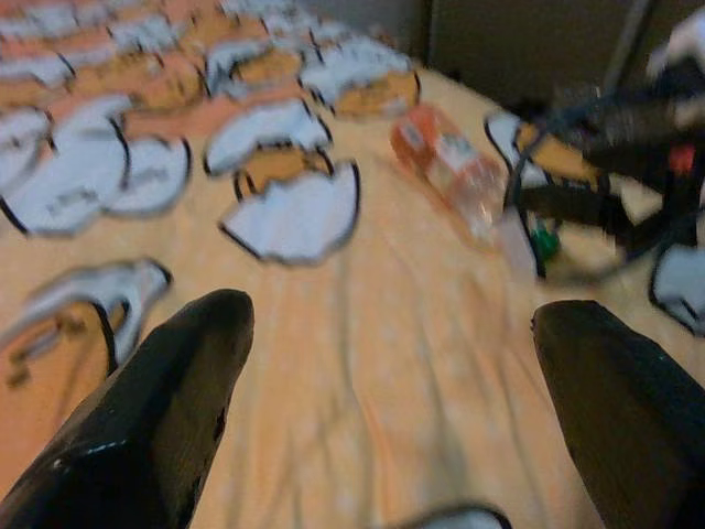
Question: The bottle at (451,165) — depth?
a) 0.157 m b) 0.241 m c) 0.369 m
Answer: c)

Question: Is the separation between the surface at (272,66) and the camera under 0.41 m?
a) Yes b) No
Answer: b)

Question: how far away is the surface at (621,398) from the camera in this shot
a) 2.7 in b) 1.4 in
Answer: a)

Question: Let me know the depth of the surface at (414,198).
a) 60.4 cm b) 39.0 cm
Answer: b)

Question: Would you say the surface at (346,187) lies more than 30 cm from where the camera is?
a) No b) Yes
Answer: b)

